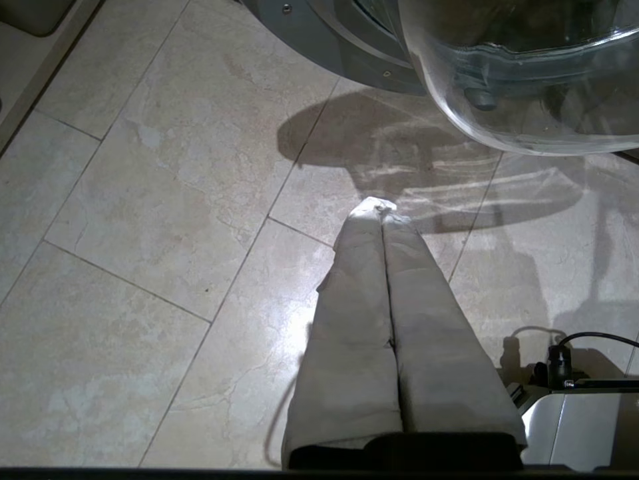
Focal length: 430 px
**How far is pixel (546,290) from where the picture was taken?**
The depth of pixel (546,290) is 0.717 metres.

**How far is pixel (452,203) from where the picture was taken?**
The depth of pixel (452,203) is 0.751 metres.

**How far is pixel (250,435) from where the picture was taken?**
The depth of pixel (250,435) is 0.681 metres.

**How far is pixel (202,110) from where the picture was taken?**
The depth of pixel (202,110) is 0.797 metres.

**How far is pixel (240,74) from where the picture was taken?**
The depth of pixel (240,74) is 0.812 metres.

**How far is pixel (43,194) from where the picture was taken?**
The depth of pixel (43,194) is 0.772 metres.

